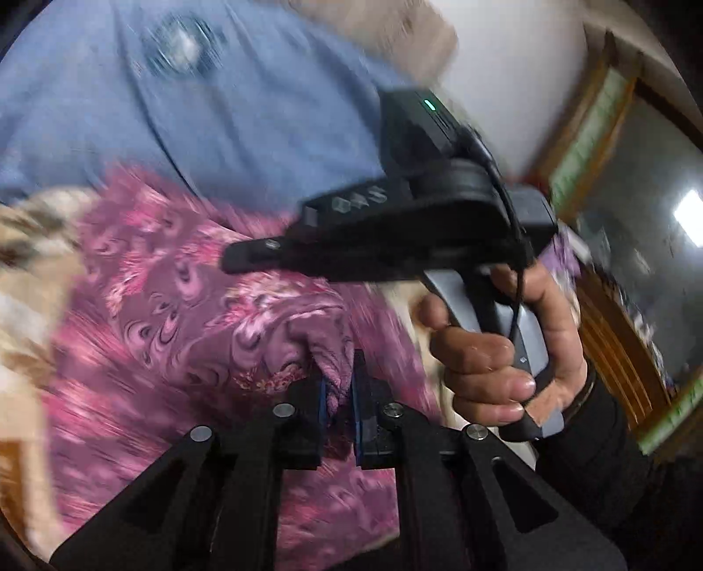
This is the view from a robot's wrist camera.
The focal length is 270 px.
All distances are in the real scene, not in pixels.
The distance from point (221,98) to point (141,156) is 16 centimetres.
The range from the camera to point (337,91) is 44 centimetres.
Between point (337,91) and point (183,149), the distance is 32 centimetres.
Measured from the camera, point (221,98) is 34 centimetres away.
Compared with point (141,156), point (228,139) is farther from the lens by 8 centimetres.
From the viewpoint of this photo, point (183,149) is 34 centimetres away.
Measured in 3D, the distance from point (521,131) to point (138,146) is 172 centimetres.
